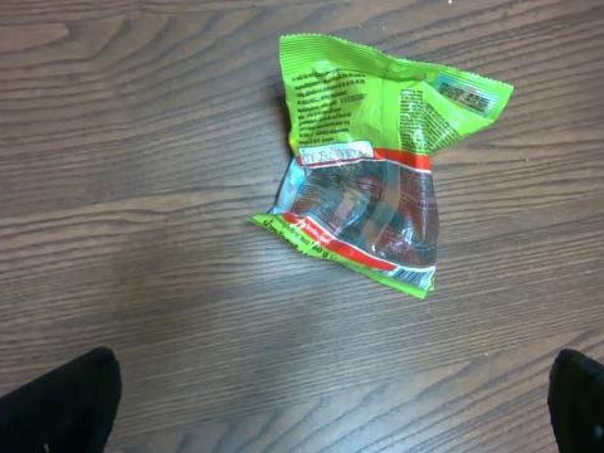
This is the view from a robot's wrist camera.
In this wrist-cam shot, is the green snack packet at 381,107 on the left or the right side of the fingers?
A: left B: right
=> B
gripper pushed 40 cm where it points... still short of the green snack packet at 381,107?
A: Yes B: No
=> B
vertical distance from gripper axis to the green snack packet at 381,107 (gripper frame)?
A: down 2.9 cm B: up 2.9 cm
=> B
